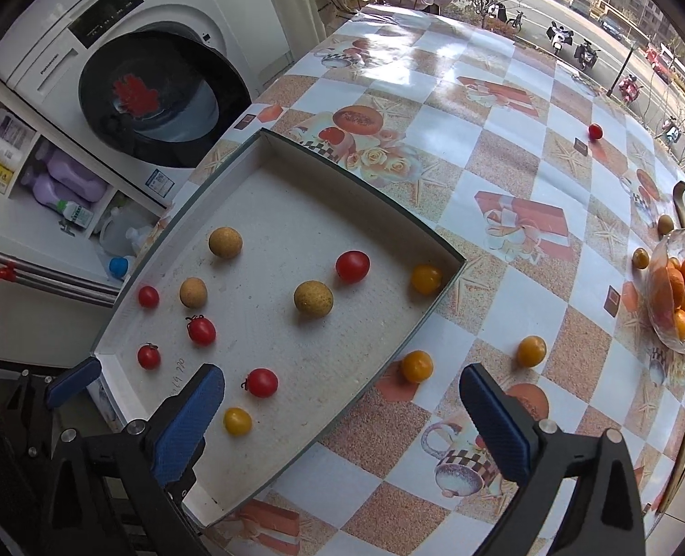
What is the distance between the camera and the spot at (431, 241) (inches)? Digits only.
7.1

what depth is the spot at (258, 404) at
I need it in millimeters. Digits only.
190

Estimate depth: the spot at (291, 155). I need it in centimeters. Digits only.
23.1

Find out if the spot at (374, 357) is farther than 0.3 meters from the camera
no

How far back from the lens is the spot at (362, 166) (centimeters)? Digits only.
23.5

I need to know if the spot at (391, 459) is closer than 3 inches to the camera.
no

